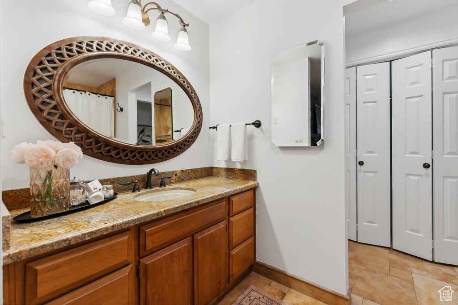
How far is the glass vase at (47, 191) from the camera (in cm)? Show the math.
Opposite edges: (34, 167), (34, 217)
Actual span ≈ 23.4 cm
Span in pixels = 217 − 167 = 50 px
Focal length ≈ 210 px
Depth = focal length × actual span / span in pixels = 210 × 23.4 / 50 = 98.3 cm
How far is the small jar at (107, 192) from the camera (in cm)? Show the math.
Opposite edges: (100, 191), (113, 191)
Actual span ≈ 8.3 cm
Span in pixels = 113 − 100 = 13 px
Depth = focal length × actual span / span in pixels = 210 × 8.3 / 13 = 134.1 cm
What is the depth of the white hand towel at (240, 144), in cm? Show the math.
Opposite edges: (239, 123), (239, 161)
Actual span ≈ 35.7 cm
Span in pixels = 161 − 123 = 38 px
Depth = focal length × actual span / span in pixels = 210 × 35.7 / 38 = 197.3 cm
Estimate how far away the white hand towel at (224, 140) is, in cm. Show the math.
Opposite edges: (223, 124), (223, 160)
Actual span ≈ 35.5 cm
Span in pixels = 160 − 124 = 36 px
Depth = focal length × actual span / span in pixels = 210 × 35.5 / 36 = 207.1 cm
